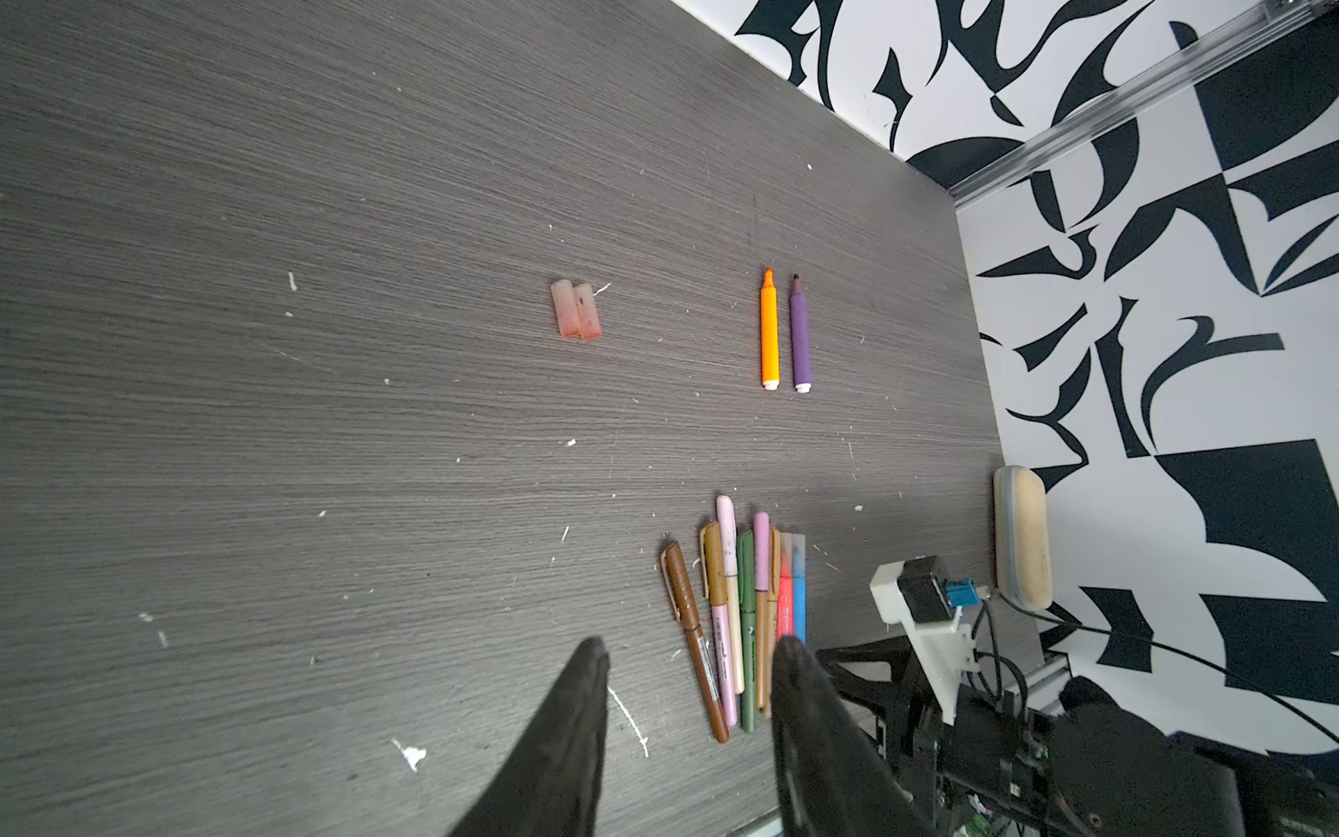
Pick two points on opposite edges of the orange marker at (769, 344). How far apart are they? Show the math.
True size ~ 12.1 cm
Endpoints: (768, 267), (771, 389)
Size in the image = sqrt((771 - 768)**2 + (389 - 267)**2) = 122 px
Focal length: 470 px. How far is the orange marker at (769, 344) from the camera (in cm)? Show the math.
Depth = focal length * true size / size in the image = 470 * 12.1 / 122 = 46.6 cm
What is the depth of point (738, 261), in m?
0.471
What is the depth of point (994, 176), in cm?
81.1
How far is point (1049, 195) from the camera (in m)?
0.760
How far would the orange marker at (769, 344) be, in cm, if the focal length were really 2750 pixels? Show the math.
Depth = focal length * true size / size in the image = 2750 * 12.1 / 122 = 272.7 cm
